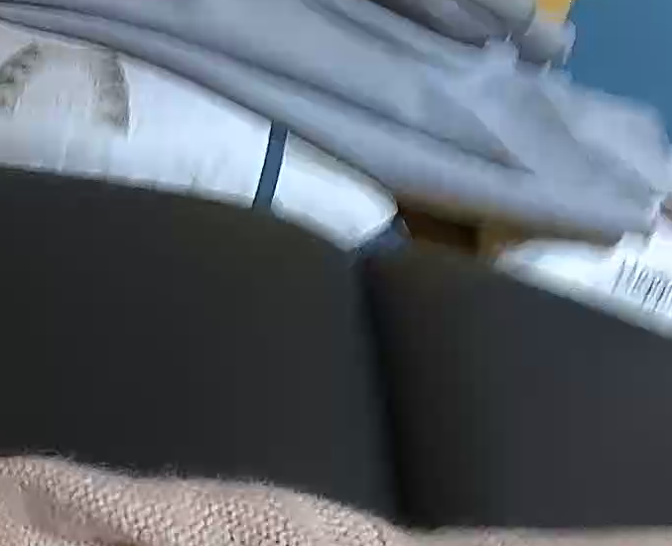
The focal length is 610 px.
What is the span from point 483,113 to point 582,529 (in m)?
0.426

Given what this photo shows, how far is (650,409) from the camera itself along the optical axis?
0.230 meters

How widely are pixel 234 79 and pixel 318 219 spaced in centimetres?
12.6

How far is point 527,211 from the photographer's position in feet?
1.627

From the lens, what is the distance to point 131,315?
6.79 inches

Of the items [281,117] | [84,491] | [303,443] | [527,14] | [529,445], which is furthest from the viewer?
[527,14]

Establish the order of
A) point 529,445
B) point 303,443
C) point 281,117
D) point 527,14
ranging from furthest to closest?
1. point 527,14
2. point 281,117
3. point 529,445
4. point 303,443

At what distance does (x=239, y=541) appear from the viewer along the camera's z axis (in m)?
0.099

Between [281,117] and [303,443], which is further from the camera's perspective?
[281,117]

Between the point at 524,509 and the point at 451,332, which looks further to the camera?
the point at 451,332

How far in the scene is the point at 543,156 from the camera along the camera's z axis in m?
0.530

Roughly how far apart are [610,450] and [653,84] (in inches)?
28.17

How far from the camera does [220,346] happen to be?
0.175 meters

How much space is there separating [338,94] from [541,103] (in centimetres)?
24.2

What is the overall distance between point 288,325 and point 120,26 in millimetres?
361

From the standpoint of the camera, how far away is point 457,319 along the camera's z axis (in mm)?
221

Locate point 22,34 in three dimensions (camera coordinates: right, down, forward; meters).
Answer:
(-0.239, -0.204, 0.417)

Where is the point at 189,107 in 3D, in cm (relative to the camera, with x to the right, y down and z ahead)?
(-10.4, -12.4, 43.1)

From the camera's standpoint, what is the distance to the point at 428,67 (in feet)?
1.803

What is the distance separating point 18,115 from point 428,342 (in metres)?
0.331

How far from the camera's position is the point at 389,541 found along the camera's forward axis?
0.114 m

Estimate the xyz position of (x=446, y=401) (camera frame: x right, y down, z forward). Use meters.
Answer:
(0.036, 0.041, 0.192)

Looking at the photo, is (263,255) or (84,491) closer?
(84,491)
